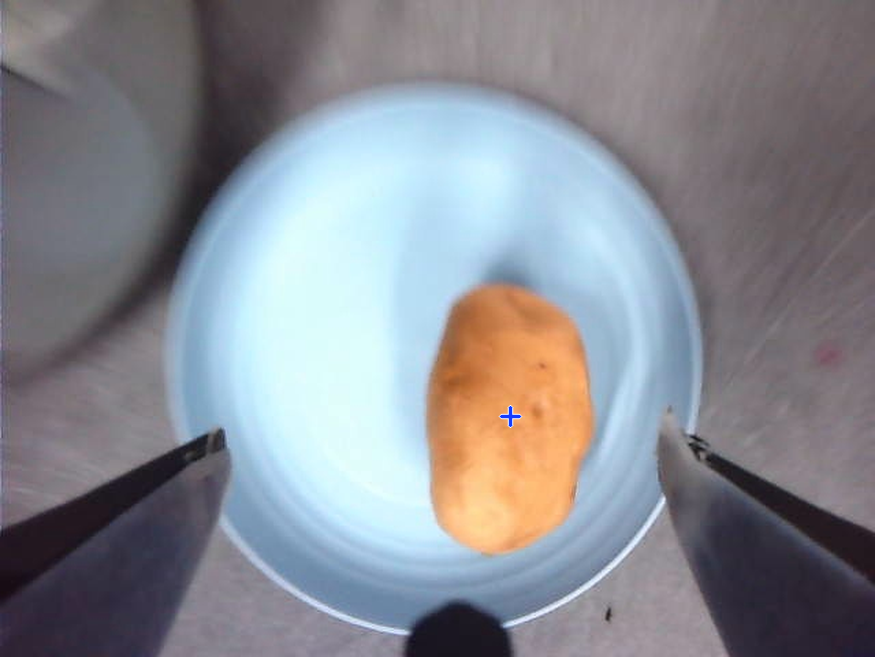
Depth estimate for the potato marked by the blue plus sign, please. Roughly 199 mm
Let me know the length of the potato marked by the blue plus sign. Roughly 91 mm
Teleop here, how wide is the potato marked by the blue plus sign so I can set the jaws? Roughly 57 mm
